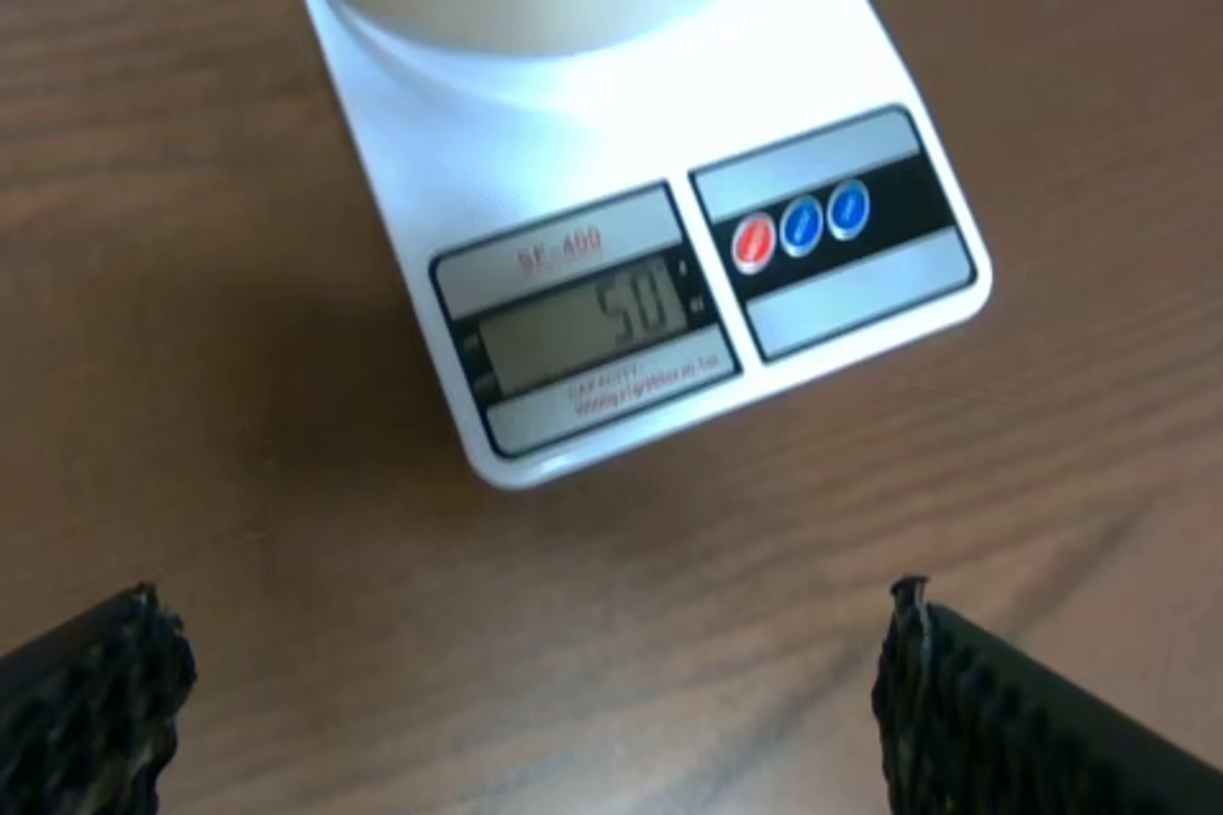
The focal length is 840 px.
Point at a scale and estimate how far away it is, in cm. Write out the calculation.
Pixel: (673, 203)
Opposite edges: (393, 240), (900, 59)
Size in pixels = sqrt((900 - 393)^2 + (240 - 59)^2) = 538 px
Real size: about 15.0 cm
Depth = focal length * real size / size in pixels = 840 * 15.0 / 538 = 23.4 cm
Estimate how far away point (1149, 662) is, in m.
0.22
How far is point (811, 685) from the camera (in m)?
0.21
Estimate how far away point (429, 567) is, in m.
0.21
